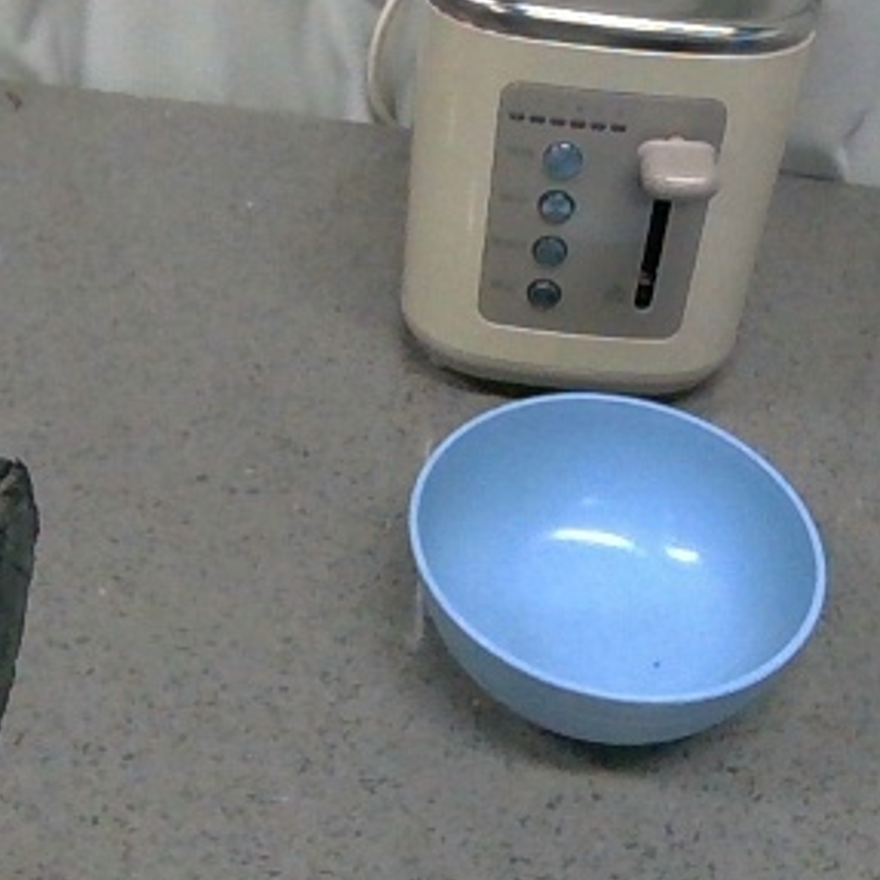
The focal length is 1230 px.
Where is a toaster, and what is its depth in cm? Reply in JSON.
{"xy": [617, 114], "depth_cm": 45.2}
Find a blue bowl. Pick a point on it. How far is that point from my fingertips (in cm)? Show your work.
Where the fingertips would meet: at (540, 504), depth ≈ 10.2 cm
Blue bowl: at (617, 562), depth ≈ 45.7 cm
Forward = object depth - fingertip depth = 45.7 - 10.2 = 35.5 cm
Right of the fingertips ≈ 6.5 cm
Down from the fingertips ≈ 8.6 cm
Total distance = √(forward² + right² + down²) = √(35.5² + 6.5² + 8.6²) = 37.1 cm
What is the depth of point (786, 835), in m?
0.378
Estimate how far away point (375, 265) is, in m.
0.627
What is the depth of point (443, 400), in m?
0.542
